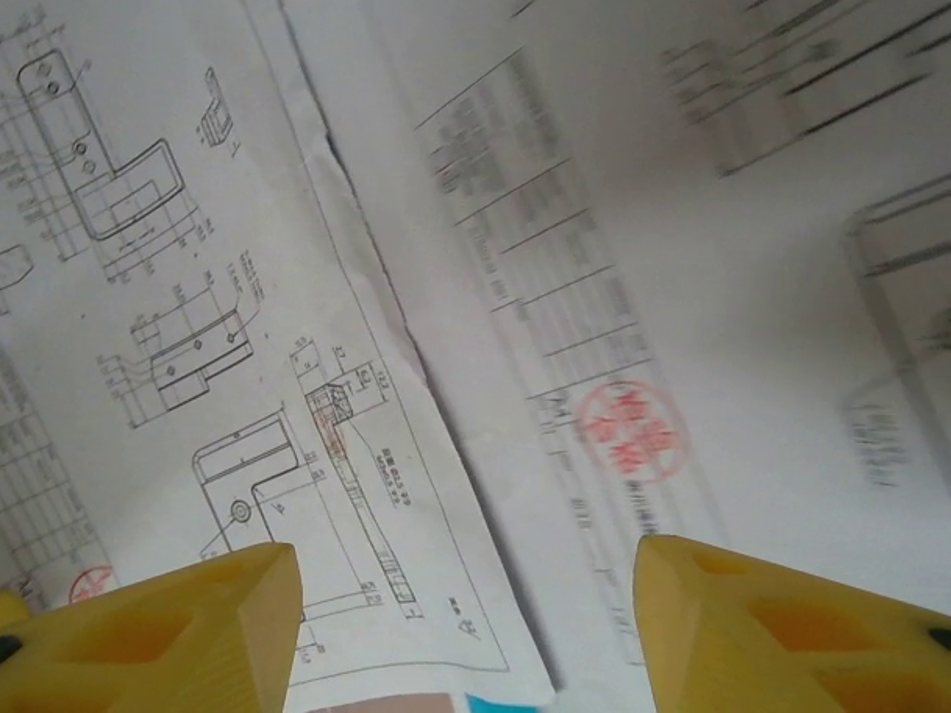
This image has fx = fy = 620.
Robot, how far forward along the gripper's pointing direction is the white drawing sheet @ (x=655, y=186) from your fingertips?
about 6.0 cm
For the white drawing sheet @ (x=655, y=186), what's the left/right correction for the gripper?
right 4.0 cm
As the gripper's camera sees it, which way, up or down, to aim at the white drawing sheet @ (x=655, y=186)?
up
